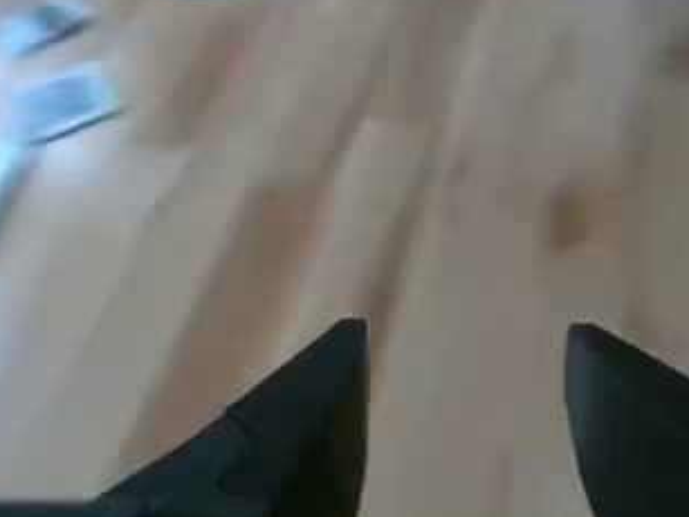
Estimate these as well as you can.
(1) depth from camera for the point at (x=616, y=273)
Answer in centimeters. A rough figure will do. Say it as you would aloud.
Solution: Twenty-nine centimetres.
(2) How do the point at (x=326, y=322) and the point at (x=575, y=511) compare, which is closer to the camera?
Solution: The point at (x=575, y=511).
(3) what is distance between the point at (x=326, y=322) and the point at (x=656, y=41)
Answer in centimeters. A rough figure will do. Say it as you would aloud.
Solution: Twenty-four centimetres.
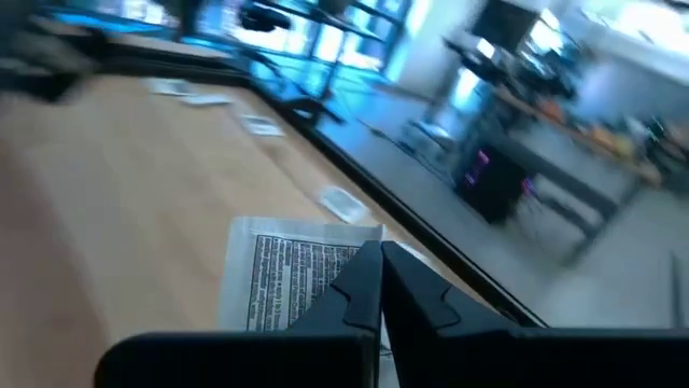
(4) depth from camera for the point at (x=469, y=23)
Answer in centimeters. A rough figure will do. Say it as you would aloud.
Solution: Three hundred twenty-seven centimetres.
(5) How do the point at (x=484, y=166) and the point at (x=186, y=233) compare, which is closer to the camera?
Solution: The point at (x=186, y=233).
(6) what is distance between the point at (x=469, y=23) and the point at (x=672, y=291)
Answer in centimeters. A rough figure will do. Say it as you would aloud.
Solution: Two hundred ninety-nine centimetres.
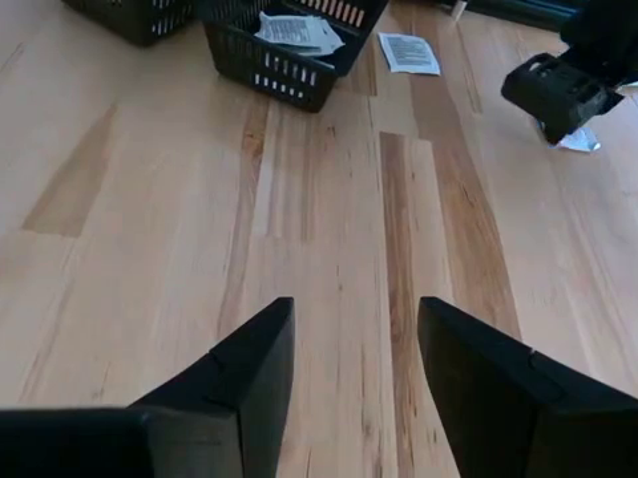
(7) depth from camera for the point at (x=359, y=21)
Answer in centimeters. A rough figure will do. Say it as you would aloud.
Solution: Forty centimetres.
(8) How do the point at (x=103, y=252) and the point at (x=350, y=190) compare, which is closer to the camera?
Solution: The point at (x=103, y=252).
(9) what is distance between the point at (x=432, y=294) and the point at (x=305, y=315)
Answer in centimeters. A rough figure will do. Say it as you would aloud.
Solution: Eight centimetres.
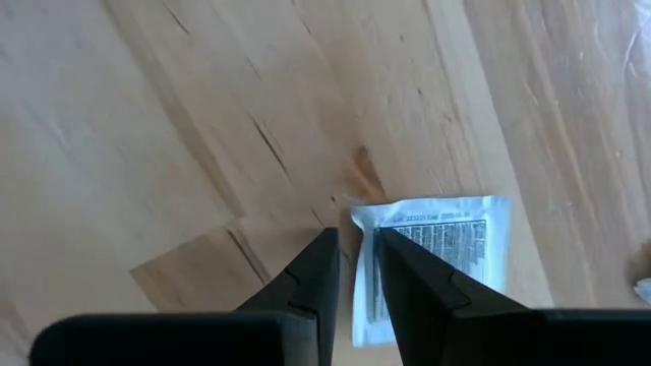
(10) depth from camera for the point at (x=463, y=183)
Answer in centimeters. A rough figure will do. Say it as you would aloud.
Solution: Twelve centimetres.
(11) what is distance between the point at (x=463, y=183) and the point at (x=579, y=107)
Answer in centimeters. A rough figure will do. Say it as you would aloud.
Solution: Five centimetres.
